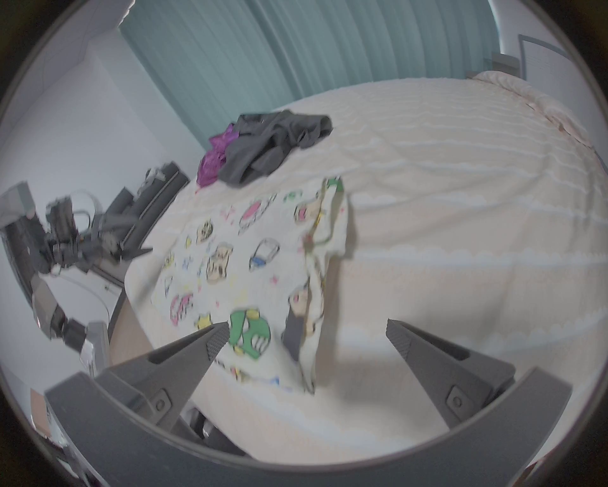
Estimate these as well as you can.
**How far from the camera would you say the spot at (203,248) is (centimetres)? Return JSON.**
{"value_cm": 21.0}

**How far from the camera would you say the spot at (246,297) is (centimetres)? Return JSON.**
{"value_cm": 14.3}

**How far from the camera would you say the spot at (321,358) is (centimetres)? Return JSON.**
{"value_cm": 11.5}

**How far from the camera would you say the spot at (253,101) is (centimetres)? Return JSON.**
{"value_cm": 125.8}

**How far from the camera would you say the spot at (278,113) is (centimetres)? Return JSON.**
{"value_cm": 41.2}

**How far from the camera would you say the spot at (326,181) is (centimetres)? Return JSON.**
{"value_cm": 18.4}

